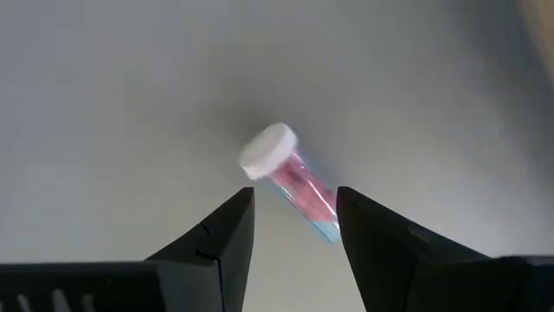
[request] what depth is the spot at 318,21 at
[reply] Approximately 12.2 cm
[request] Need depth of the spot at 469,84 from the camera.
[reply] Approximately 14.5 cm
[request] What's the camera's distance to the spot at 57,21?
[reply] Approximately 10.9 cm
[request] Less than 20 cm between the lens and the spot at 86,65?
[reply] Yes
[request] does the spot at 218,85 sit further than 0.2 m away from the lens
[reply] No
